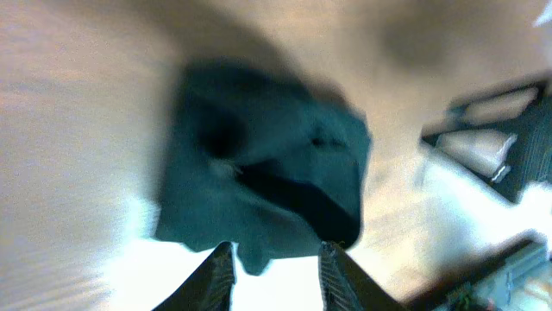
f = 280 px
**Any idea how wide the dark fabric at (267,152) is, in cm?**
21.1 centimeters

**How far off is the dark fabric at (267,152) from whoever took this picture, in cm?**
27.3 centimeters

